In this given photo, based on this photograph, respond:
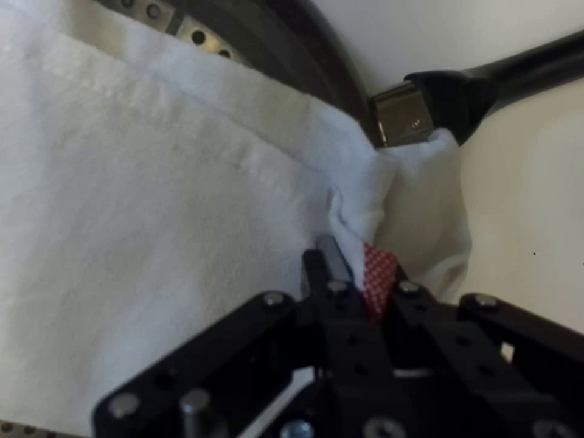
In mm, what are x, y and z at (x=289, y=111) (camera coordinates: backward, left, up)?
(-182, 1, 44)

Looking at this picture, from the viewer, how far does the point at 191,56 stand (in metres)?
0.176

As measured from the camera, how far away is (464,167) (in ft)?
0.918

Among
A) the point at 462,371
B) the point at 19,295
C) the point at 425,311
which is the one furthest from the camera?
the point at 19,295

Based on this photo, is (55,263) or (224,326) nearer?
(224,326)

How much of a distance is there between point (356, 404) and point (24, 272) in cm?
14.2

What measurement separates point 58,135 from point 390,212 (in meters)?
0.131

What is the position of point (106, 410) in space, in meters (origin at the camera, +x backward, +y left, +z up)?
(-0.079, 0.034, -0.035)

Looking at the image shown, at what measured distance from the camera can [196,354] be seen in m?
0.097

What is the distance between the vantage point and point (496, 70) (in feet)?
0.875

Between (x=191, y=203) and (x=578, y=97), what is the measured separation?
0.860 ft

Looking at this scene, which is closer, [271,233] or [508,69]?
[271,233]

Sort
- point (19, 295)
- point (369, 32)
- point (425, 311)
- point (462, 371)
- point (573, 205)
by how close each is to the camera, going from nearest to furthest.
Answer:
point (462, 371) < point (425, 311) < point (19, 295) < point (369, 32) < point (573, 205)

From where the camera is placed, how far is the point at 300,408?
8.9 centimetres

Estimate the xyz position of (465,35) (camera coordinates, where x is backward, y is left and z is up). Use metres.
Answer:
(-0.269, -0.101, 0.107)

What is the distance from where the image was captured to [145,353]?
0.557 feet

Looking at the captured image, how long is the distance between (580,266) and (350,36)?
221mm

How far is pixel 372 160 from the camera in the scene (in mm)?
165

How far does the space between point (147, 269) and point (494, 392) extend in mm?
130

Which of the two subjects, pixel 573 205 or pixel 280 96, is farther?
pixel 573 205

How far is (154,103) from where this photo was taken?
0.174 m

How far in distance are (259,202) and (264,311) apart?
0.070 metres

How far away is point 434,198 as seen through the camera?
17.7cm
